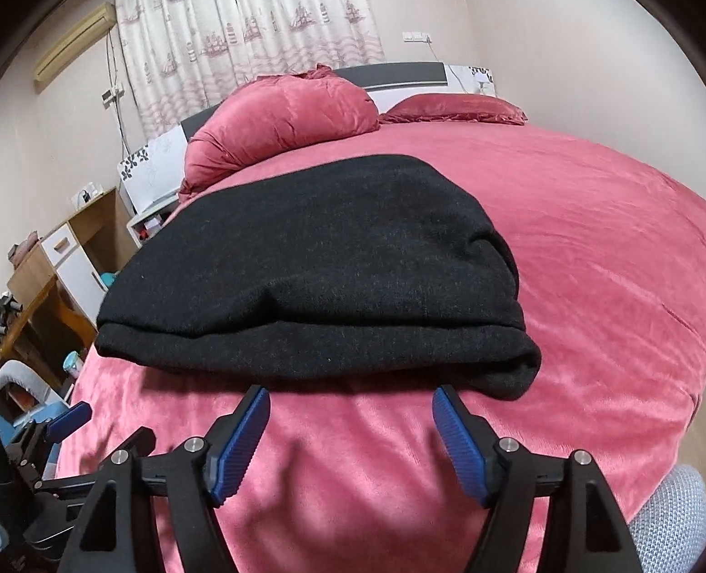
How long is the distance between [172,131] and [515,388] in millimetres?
2024

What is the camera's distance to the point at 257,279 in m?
0.147

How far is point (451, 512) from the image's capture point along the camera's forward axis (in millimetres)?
83

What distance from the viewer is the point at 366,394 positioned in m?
0.139

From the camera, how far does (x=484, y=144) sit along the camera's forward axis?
628 mm

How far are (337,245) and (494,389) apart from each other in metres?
0.117

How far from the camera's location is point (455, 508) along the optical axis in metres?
0.084

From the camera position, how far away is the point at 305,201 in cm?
20.0

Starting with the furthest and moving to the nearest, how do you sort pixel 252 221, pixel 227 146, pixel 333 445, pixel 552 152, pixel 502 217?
pixel 227 146 → pixel 552 152 → pixel 502 217 → pixel 252 221 → pixel 333 445

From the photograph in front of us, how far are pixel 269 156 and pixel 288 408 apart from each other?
1.091 meters

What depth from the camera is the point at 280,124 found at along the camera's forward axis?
3.037 feet

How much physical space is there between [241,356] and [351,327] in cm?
5.7

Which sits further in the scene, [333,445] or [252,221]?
[252,221]

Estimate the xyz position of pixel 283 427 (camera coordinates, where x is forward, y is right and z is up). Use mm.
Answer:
(130, -37, -74)

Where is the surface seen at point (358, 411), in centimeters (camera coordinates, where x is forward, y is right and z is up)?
(13.2, 0.3, -6.4)

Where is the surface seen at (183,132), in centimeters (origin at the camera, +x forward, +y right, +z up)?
(133.6, -107.7, 101.7)

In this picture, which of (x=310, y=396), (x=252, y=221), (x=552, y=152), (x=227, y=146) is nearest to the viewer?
(x=310, y=396)

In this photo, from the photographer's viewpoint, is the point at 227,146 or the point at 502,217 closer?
the point at 502,217

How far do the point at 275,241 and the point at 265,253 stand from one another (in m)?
0.012

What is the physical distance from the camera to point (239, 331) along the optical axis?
0.135m

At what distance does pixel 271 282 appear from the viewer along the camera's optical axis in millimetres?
138

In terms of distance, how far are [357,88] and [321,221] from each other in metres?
1.195

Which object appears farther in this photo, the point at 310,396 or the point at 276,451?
the point at 310,396
